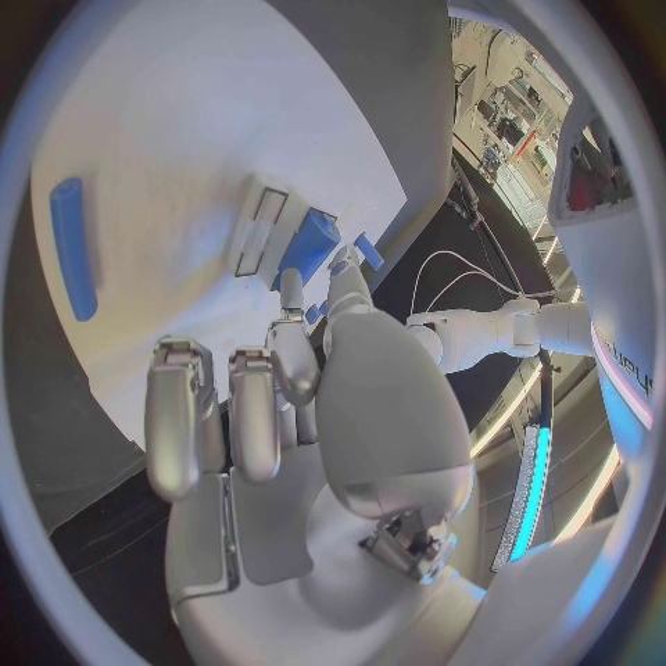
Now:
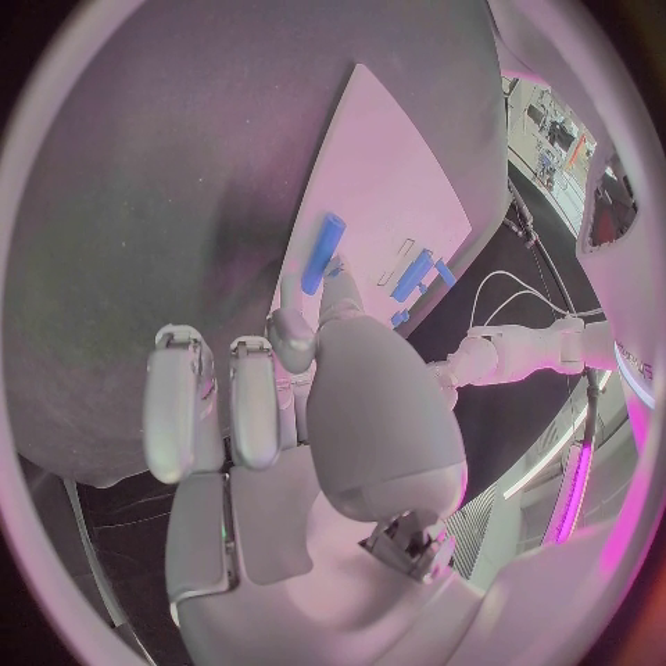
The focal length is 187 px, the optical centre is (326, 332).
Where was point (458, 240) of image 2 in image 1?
[388, 213]
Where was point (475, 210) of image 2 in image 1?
[409, 173]
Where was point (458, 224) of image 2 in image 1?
[384, 188]
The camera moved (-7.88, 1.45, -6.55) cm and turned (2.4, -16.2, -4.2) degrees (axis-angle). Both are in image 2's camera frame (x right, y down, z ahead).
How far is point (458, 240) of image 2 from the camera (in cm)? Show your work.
In image 1: (388, 213)
Lens distortion: too large to triangulate
Depth by eye ~ 28.9 cm
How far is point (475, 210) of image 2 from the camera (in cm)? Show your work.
In image 1: (409, 173)
Lens distortion: too large to triangulate
Depth by eye ~ 24.1 cm
